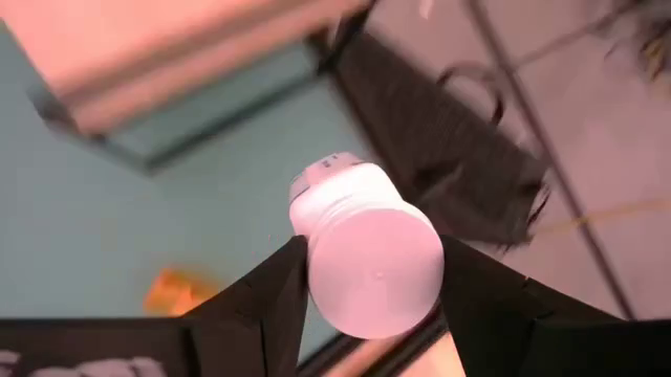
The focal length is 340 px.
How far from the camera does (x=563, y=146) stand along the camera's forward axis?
63.10 inches

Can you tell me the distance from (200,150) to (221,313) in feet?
0.97

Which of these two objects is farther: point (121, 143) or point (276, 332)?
point (121, 143)

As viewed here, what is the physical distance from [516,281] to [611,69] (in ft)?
7.41

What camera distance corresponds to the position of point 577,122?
164.2 centimetres

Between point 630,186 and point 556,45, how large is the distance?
2.687 feet

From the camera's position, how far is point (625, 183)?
1713 millimetres

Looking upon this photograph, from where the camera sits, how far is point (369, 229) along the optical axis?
89 mm

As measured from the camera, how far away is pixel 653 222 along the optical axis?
5.759 ft

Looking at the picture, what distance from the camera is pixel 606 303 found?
5.336 ft

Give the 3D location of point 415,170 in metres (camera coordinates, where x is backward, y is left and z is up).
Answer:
(-0.385, -0.090, 0.024)

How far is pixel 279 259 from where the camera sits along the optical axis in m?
0.09

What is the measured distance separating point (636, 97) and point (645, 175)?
16.24 inches

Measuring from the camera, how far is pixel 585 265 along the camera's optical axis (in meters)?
1.60

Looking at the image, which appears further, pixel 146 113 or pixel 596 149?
pixel 596 149

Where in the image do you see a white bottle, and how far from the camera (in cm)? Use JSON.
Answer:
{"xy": [365, 243], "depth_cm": 8.9}

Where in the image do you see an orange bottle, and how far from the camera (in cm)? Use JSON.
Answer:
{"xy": [175, 291], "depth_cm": 28.6}

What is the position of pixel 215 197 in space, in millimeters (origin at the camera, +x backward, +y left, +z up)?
(-328, 117, -6)

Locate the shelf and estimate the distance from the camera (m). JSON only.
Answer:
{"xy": [157, 58], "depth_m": 0.186}

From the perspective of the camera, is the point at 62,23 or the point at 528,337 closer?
the point at 528,337
